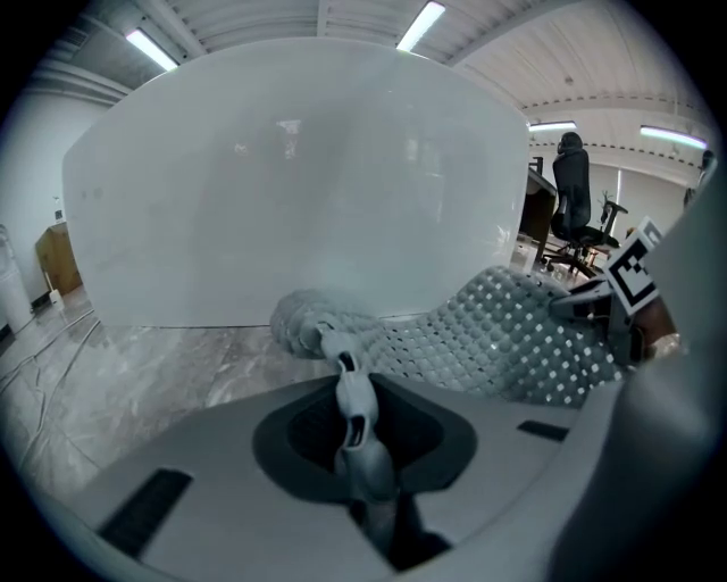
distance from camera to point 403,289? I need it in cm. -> 37.6 cm.
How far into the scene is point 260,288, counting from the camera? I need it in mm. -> 320 mm.
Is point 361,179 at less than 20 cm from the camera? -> No.
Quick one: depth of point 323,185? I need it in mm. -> 263 mm.
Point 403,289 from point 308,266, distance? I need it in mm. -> 209 mm.
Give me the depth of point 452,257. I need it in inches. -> 14.7 in.
